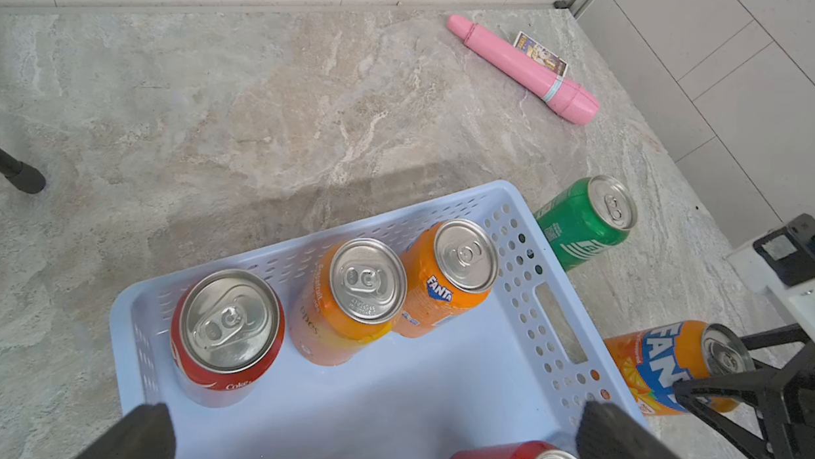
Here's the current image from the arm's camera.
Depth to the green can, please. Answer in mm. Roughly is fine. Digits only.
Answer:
386
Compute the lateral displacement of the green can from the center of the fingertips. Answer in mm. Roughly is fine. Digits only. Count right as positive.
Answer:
+184
